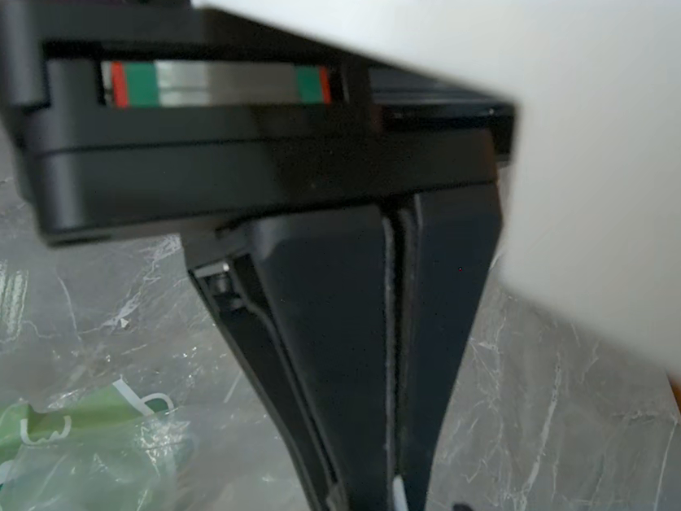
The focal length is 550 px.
The spot at pixel x=71, y=350 is at a depth of 16.4 in.
The spot at pixel x=386, y=282 is at a depth of 3.5 in.
The spot at pixel x=609, y=493 is at a depth of 18.5 in.
The spot at pixel x=338, y=382 is at a depth of 3.5 in.
The spot at pixel x=474, y=181 is at a depth of 3.6 in.
The spot at pixel x=349, y=275 is at a depth of 3.3 in.
